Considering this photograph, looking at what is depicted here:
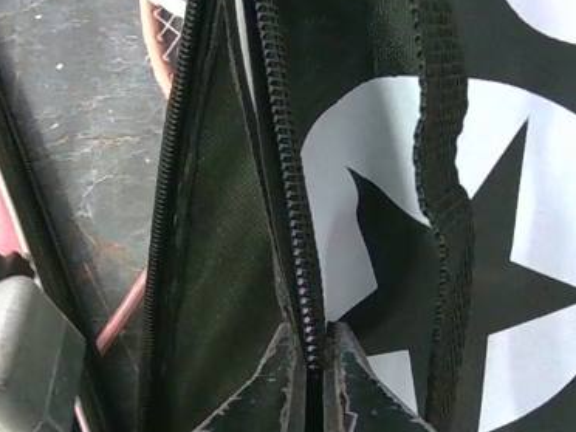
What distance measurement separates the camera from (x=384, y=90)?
0.531 ft

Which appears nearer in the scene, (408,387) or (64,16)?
(408,387)

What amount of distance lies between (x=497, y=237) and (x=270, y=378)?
104 millimetres

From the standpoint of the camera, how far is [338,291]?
0.158 m

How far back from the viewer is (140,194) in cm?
30.9

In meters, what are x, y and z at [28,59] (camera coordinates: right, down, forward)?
(-0.121, -0.073, 0.326)

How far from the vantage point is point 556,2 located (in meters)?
0.182

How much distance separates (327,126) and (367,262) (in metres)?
0.035

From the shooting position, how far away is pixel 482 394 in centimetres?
19.0

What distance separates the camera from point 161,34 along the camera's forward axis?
29.9cm

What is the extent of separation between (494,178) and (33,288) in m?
0.123

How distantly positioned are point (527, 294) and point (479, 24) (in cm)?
7.8

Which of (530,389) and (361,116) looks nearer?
(361,116)

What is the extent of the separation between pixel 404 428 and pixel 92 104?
10.46 inches

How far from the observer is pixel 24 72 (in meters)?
0.327

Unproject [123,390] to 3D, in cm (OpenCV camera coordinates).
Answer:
(-7.5, 8.0, 30.5)

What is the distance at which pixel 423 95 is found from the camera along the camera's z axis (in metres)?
0.163

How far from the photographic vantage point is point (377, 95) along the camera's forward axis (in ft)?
0.529

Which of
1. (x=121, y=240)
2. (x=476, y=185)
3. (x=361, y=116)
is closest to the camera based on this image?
(x=361, y=116)

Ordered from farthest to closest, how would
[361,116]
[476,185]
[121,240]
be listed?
[121,240]
[476,185]
[361,116]

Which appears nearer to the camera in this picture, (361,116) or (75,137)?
(361,116)

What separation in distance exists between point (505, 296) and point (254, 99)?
107mm

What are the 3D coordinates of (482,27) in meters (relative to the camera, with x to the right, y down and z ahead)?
(0.052, -0.050, 0.178)
